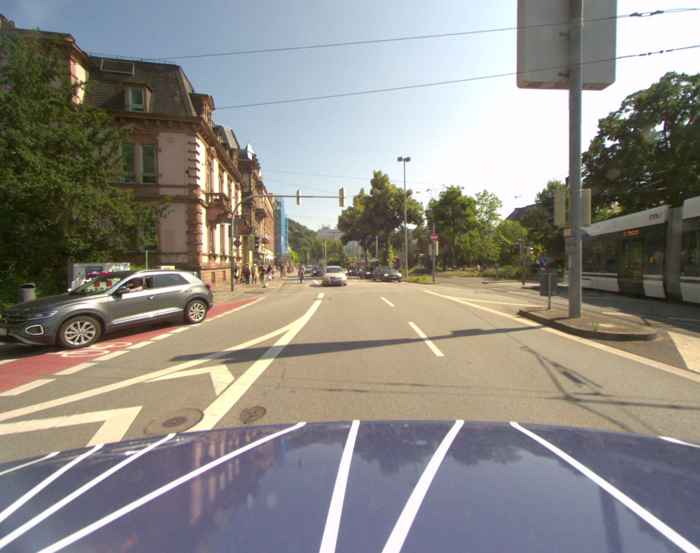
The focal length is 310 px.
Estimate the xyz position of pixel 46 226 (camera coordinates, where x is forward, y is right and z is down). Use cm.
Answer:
(1179, -1143, -188)

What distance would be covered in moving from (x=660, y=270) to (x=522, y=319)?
7.02m

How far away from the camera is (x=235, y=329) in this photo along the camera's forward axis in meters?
8.52

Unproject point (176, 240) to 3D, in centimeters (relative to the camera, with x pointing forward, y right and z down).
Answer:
(1811, -1010, -212)

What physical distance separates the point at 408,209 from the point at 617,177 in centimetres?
2502

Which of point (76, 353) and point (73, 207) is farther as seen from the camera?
point (73, 207)

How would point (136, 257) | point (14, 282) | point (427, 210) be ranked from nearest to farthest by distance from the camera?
1. point (14, 282)
2. point (136, 257)
3. point (427, 210)

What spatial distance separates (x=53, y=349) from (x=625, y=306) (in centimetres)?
1788

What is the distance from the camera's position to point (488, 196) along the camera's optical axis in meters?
69.2

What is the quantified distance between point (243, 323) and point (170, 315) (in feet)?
6.50

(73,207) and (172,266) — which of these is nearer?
(73,207)

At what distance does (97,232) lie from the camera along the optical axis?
13127 mm

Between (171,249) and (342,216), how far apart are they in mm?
30926

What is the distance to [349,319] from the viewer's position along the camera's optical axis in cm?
922

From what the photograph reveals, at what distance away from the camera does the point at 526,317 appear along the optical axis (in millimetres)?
8918

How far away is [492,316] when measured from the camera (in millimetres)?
10230

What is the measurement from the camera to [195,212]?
18.2 meters

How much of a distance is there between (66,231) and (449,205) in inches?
1740

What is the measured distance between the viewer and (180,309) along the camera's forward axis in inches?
320

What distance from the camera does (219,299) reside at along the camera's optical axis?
15782mm

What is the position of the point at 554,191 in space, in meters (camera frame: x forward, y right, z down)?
(57.05, 39.05, -16.08)

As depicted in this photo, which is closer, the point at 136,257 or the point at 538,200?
the point at 136,257

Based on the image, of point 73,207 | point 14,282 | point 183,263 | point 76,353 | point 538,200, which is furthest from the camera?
point 538,200
